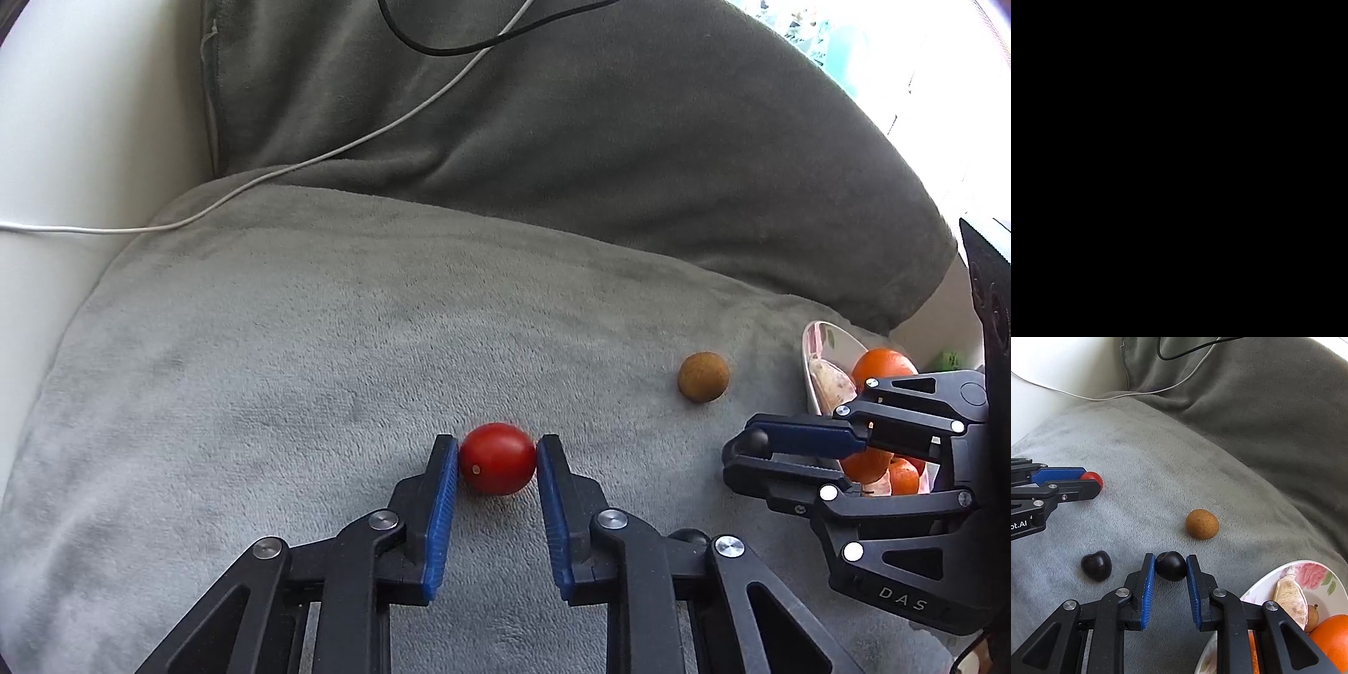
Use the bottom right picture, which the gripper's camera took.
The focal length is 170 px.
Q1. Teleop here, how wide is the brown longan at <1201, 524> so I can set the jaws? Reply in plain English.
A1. In reality, the brown longan at <1201, 524> is 2.9 cm wide.

